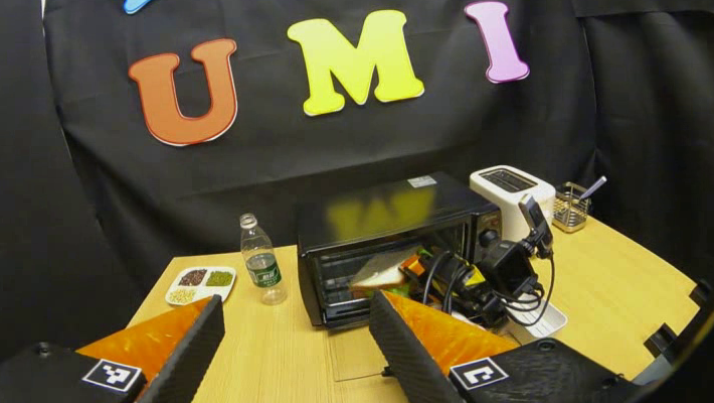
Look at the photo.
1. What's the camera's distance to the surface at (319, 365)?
444 mm
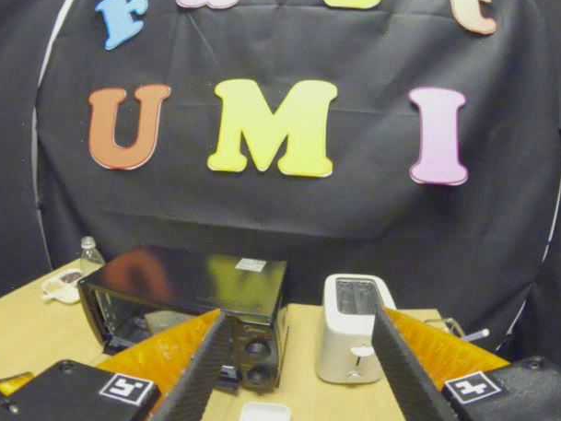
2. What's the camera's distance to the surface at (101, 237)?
912 mm
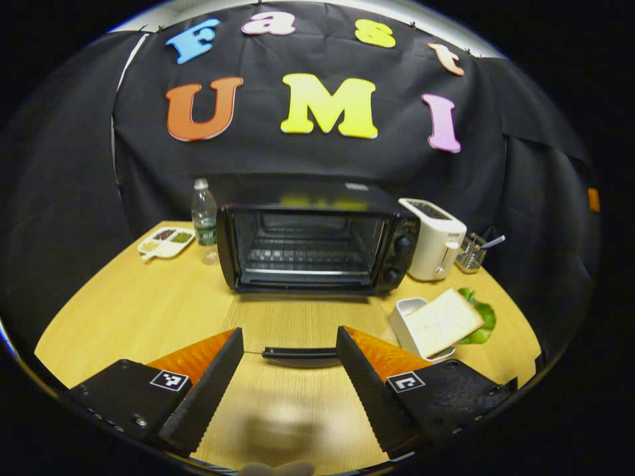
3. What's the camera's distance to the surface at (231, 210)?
290 mm
